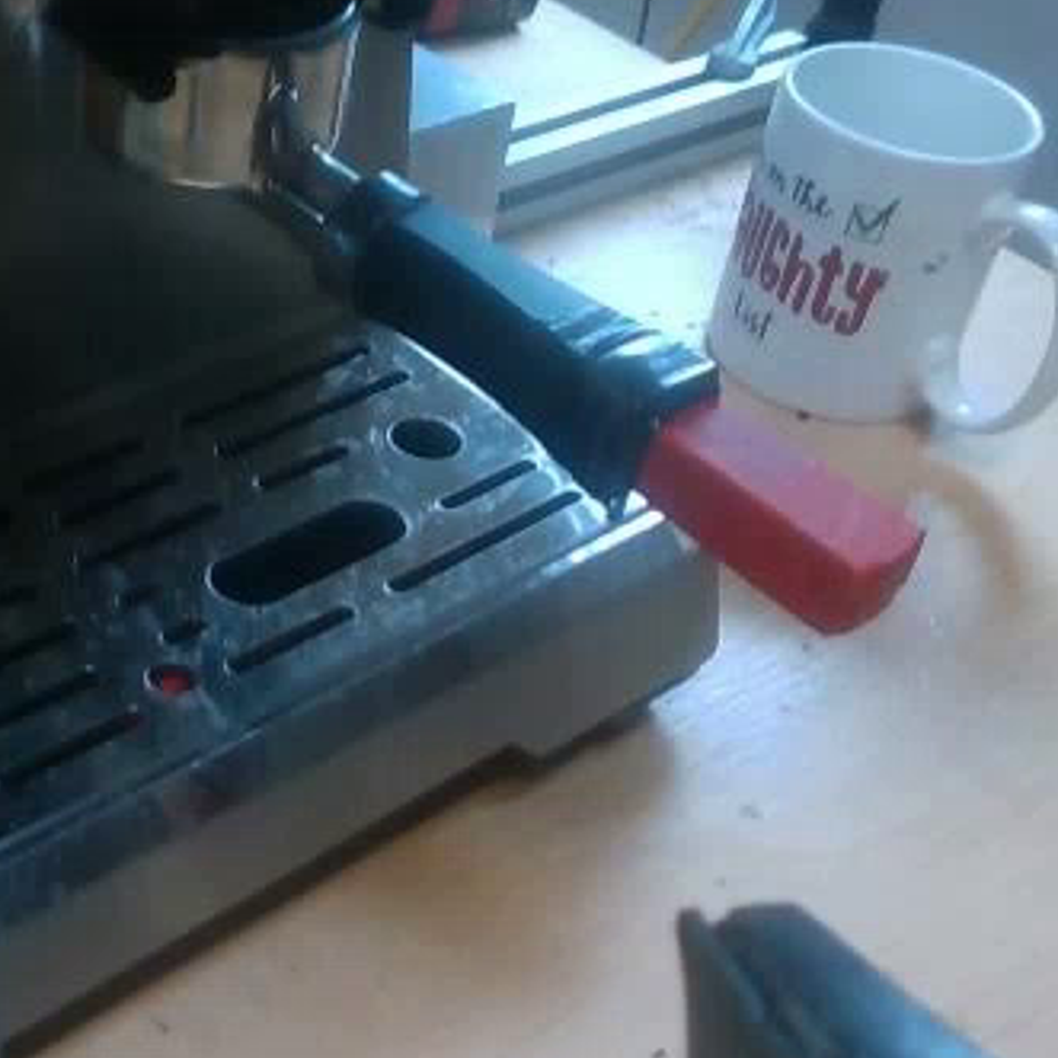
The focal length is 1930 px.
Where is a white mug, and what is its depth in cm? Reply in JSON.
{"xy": [880, 212], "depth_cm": 58.7}
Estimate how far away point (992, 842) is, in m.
0.49
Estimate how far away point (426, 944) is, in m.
0.45
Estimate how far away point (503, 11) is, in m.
0.84
